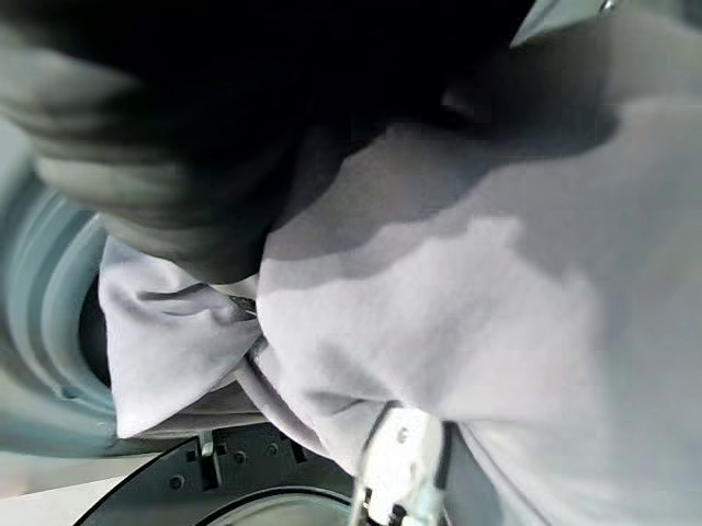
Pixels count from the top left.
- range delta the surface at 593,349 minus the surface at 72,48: 2.4 cm
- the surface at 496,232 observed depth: 6.9 cm
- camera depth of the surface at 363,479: 9.9 cm
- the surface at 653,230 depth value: 6.1 cm
